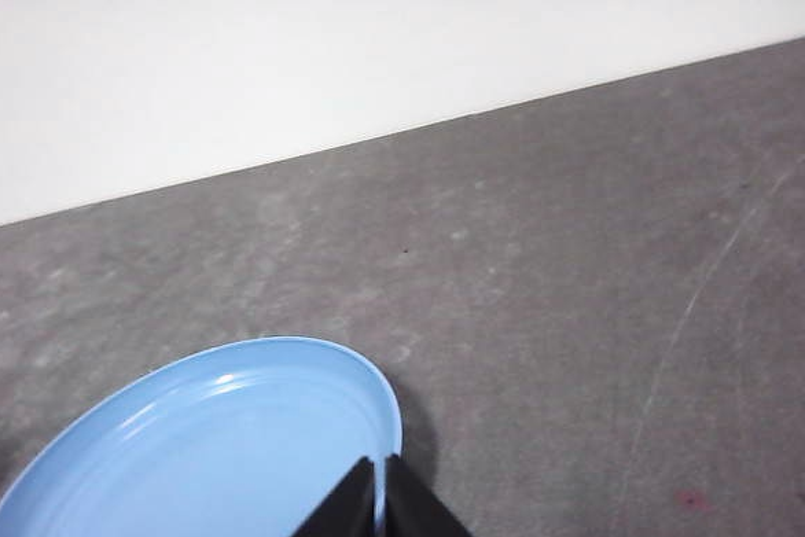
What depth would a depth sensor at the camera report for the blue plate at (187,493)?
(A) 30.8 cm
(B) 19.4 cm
A
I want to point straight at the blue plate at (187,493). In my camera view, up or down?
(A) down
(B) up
A
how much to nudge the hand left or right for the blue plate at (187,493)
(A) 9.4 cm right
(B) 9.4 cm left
B
